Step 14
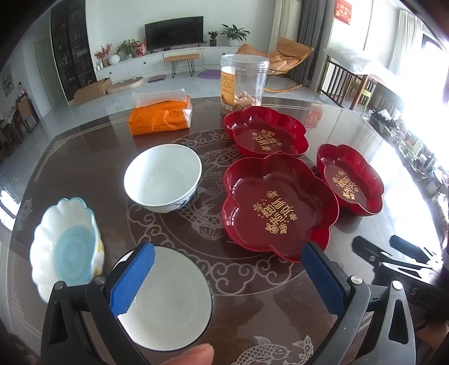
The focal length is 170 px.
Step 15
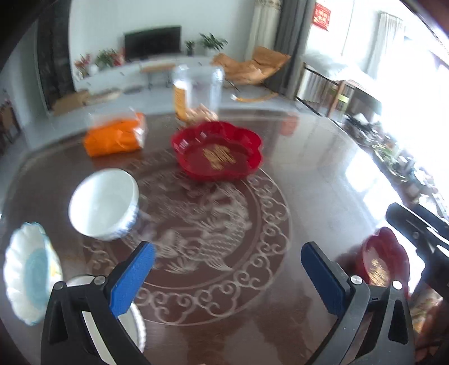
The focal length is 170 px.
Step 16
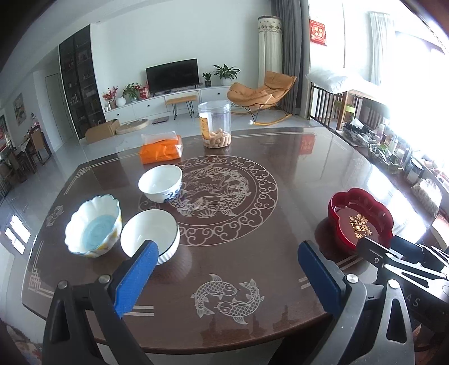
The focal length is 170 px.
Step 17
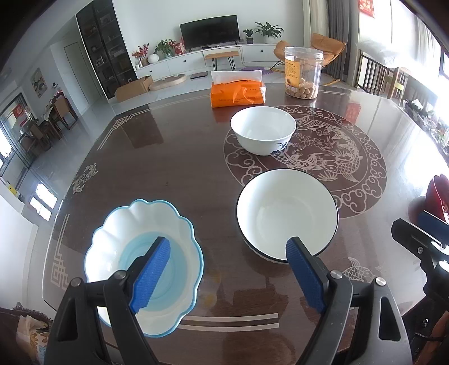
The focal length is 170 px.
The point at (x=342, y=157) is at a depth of 28 centimetres.
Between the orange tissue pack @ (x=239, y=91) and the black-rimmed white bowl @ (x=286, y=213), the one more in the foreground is the black-rimmed white bowl.
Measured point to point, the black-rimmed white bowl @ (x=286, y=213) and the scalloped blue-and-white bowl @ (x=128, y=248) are 23 centimetres apart.
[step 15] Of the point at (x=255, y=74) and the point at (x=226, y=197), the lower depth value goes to the point at (x=226, y=197).
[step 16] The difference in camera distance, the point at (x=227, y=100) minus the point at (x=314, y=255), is 252 centimetres.
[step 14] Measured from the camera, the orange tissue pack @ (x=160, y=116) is 34 centimetres away.
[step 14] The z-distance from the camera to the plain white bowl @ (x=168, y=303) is 16 centimetres.
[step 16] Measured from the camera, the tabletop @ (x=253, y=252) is 31 centimetres away.
